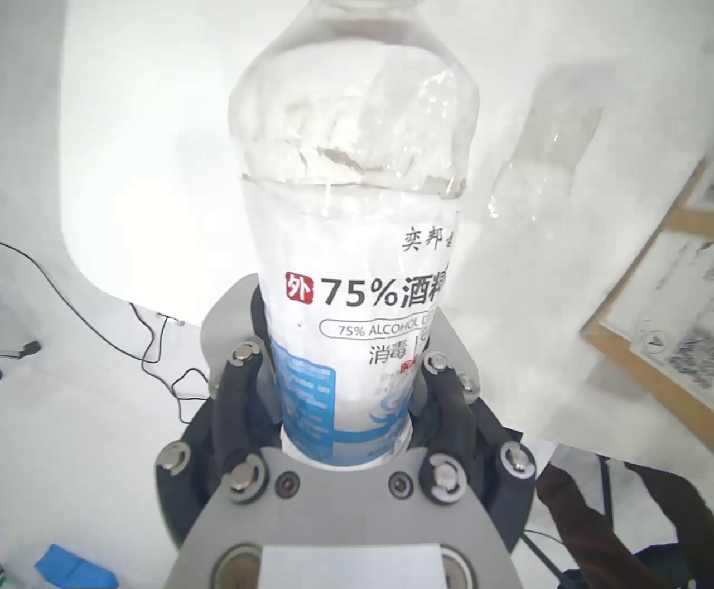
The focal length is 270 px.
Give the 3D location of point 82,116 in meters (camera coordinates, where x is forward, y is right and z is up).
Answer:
(0.171, -0.189, 0.129)

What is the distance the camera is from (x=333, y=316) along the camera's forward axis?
0.07 metres

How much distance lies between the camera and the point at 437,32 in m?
0.14

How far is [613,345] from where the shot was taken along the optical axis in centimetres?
17.3

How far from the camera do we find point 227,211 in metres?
0.19

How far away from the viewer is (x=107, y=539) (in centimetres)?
167.6

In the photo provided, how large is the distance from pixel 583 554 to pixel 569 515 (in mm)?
117

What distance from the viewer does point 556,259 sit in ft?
0.61

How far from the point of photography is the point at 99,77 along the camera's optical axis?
16.0 cm

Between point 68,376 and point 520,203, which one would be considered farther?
point 68,376

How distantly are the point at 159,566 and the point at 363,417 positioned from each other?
2.90 m

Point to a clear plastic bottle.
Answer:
(357, 224)

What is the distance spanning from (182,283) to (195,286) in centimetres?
1.1

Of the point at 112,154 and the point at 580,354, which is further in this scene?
the point at 580,354

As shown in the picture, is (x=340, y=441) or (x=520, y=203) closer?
(x=340, y=441)

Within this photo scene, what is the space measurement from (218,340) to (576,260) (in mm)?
233

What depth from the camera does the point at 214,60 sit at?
0.15 meters

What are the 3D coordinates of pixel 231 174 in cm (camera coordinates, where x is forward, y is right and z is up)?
(18.0, -8.0, 8.4)
